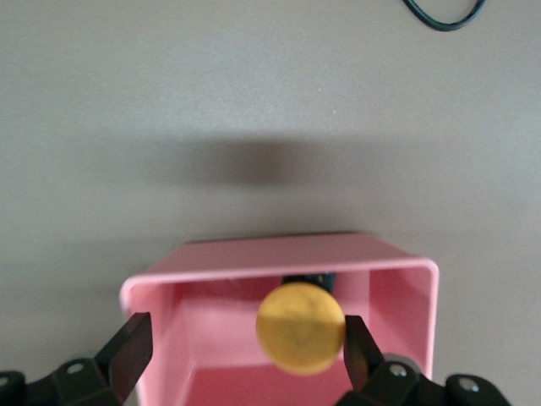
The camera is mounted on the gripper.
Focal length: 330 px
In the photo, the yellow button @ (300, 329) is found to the right of the gripper.
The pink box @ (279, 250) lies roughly 4.2 centimeters from the fingertips.
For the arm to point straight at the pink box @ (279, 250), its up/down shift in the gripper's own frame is 3.1 centimeters up.
